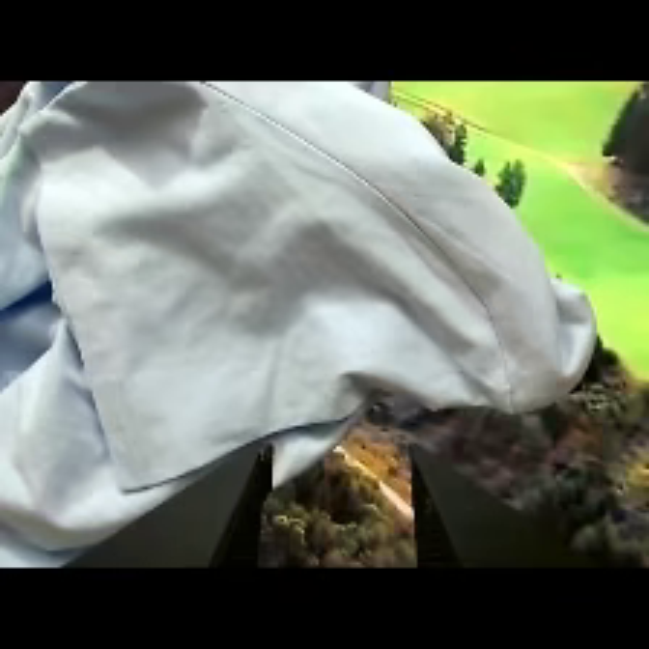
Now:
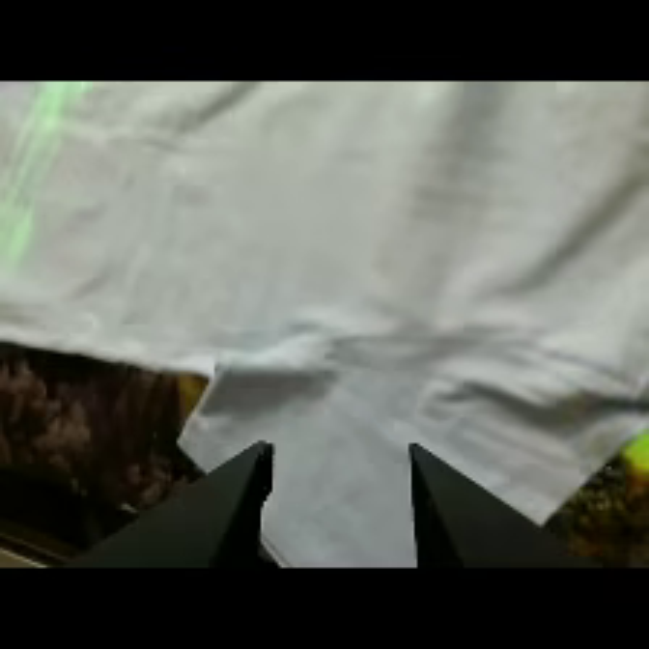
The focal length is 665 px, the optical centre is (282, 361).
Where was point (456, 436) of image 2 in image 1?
hidden
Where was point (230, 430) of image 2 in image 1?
hidden
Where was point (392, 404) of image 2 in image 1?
hidden
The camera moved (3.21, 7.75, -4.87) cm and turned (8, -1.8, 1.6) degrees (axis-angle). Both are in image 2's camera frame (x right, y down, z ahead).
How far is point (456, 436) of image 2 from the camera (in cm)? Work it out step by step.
Same point in image 1: hidden, so can't triangulate
Estimated depth ≈ 34.3 cm
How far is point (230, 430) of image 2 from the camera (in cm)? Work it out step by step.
Same point in image 1: hidden, so can't triangulate
Estimated depth ≈ 37.9 cm
